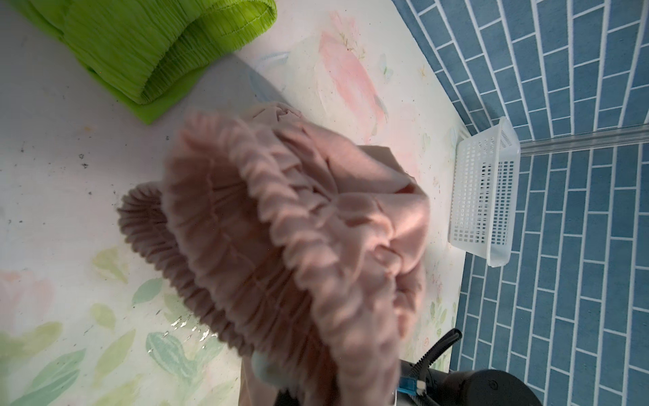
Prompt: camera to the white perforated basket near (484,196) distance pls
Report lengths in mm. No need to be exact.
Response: 564 millimetres

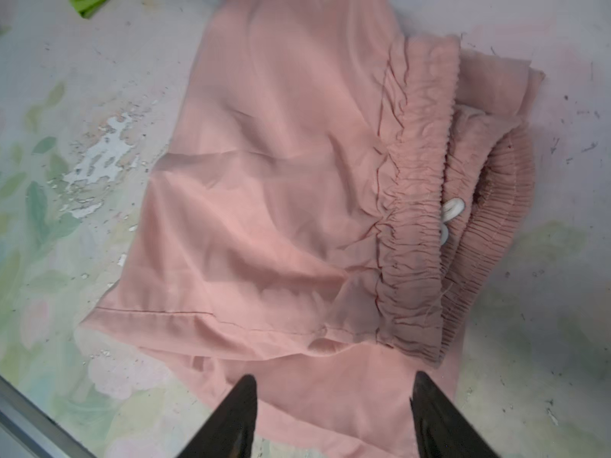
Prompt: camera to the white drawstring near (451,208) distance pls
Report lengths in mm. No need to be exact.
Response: 156 millimetres

